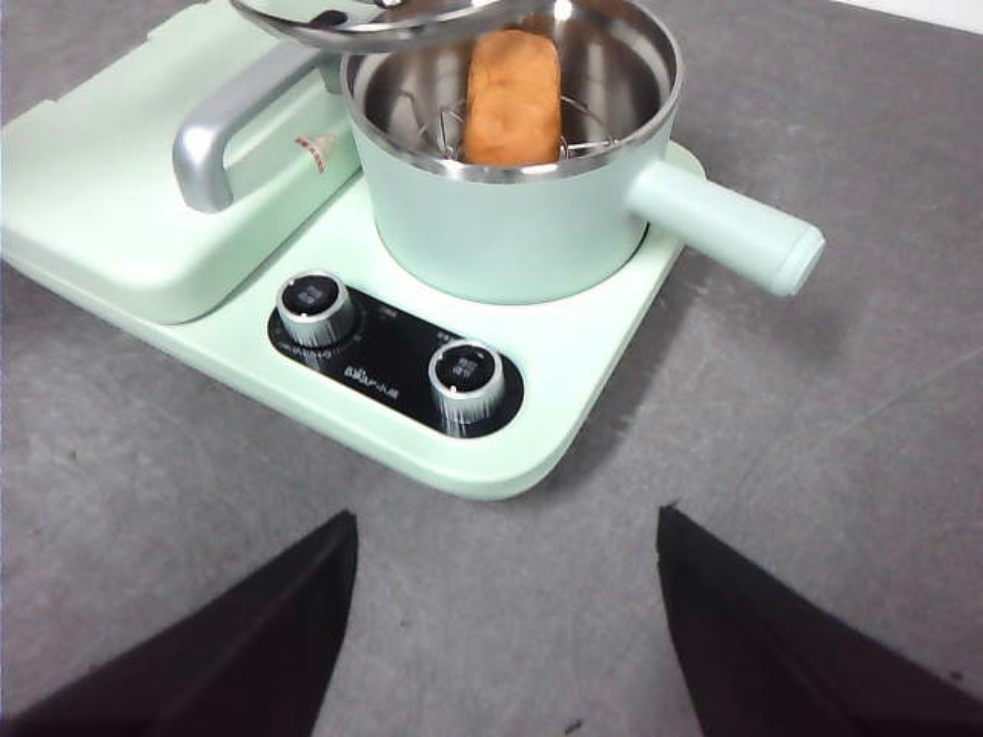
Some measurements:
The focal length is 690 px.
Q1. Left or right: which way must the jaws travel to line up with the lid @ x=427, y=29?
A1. Left.

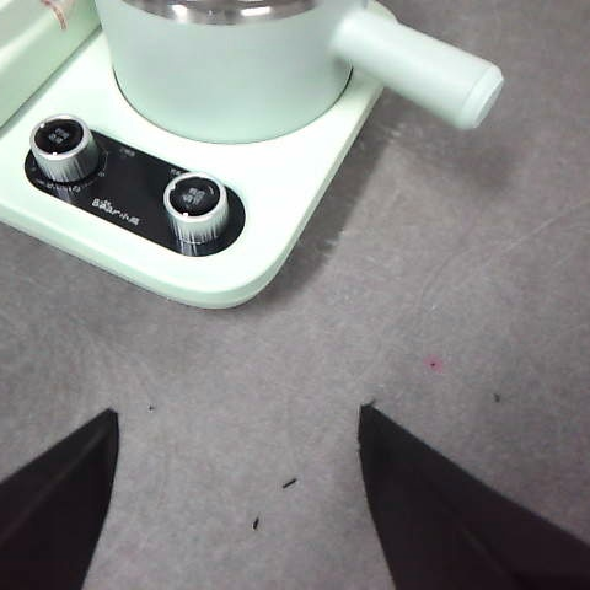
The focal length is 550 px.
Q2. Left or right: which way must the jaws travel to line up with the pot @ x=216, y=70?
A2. Left.

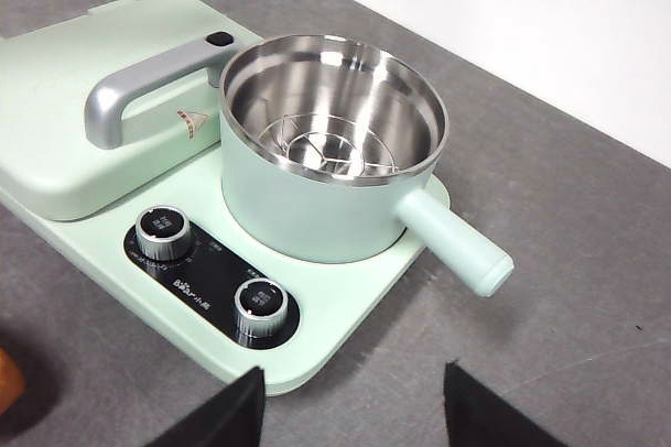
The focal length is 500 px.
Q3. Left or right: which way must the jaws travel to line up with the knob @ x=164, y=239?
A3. Left.

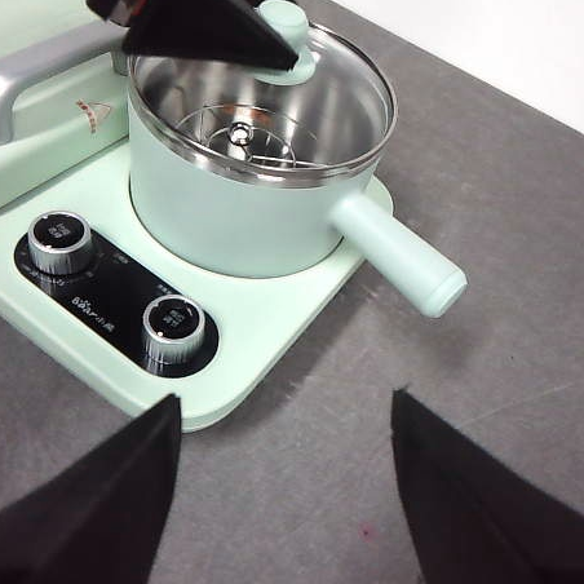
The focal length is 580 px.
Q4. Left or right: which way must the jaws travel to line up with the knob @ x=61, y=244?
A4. Left.

